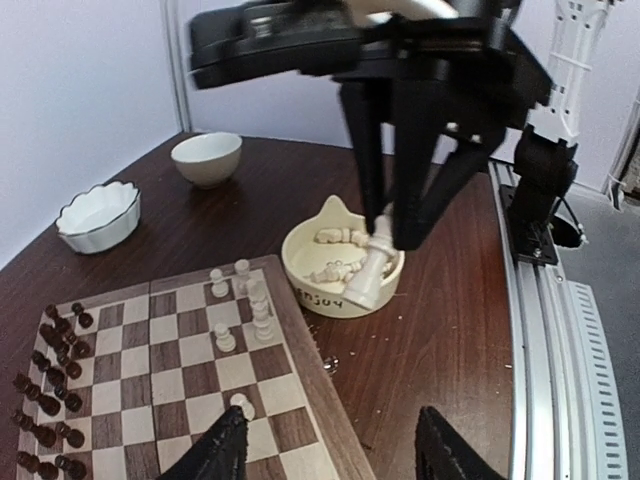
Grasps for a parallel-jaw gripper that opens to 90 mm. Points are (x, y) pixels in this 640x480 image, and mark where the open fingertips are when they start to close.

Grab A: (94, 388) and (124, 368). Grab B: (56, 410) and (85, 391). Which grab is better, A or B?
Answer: B

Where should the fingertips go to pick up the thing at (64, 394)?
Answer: [[67, 387], [76, 415]]

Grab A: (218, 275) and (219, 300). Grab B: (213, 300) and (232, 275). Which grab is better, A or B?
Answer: A

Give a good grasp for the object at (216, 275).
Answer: [[221, 309], [222, 267]]

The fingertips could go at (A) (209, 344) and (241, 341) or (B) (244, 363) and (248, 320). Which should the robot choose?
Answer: A

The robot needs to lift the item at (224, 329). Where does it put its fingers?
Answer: [[206, 350], [245, 335]]

